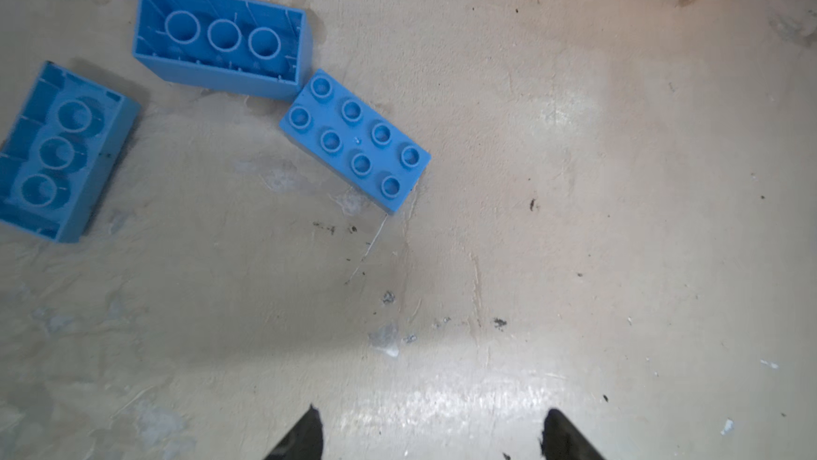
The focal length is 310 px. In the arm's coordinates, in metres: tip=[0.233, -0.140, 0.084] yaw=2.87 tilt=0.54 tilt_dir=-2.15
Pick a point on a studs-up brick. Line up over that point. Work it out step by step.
Studs-up brick: pixel (329, 120)
Spot straight below the gripper: (404, 354)
Error right in the image ≈ -0.037 m
Error up in the image ≈ 0.105 m
Image right, in the arm's axes = (cos(yaw), sin(yaw)) = (cos(2.87), sin(2.87)) = (-0.963, 0.268)
Image up, in the arm's axes = (-sin(yaw), cos(yaw)) = (-0.268, -0.963)
Move = error right * image right + error up * image up = -0.037 * (-0.963, 0.268) + 0.105 * (-0.268, -0.963) = (0.007, -0.111) m
Goal = tip + move = (0.233, -0.140) + (0.007, -0.111) = (0.240, -0.251) m
Length of the move = sqrt(0.007^2 + (-0.111)^2) = 0.111 m
Lined up to begin with (within 0.02 m)? 0.111 >= 0.02, so no
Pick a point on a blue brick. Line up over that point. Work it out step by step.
Blue brick: pixel (70, 130)
Spot straight below the gripper: (404, 354)
Error right in the image ≈ -0.142 m
Error up in the image ≈ 0.096 m
Image right, in the arm's axes = (cos(yaw), sin(yaw)) = (cos(2.87), sin(2.87)) = (-0.963, 0.268)
Image up, in the arm's axes = (-sin(yaw), cos(yaw)) = (-0.268, -0.963)
Move = error right * image right + error up * image up = -0.142 * (-0.963, 0.268) + 0.096 * (-0.268, -0.963) = (0.111, -0.131) m
Goal = tip + move = (0.233, -0.140) + (0.111, -0.131) = (0.344, -0.271) m
Length of the move = sqrt(0.111^2 + (-0.131)^2) = 0.172 m
Lined up to begin with (within 0.02 m)? 0.172 >= 0.02, so no
